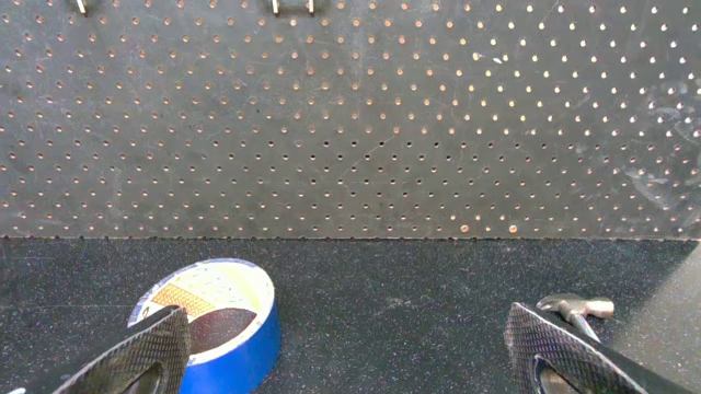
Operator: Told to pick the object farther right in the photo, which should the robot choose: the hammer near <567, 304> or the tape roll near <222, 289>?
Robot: The hammer.
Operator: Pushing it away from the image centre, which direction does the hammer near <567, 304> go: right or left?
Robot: Right.
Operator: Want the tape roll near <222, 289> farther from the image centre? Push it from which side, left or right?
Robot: Right.
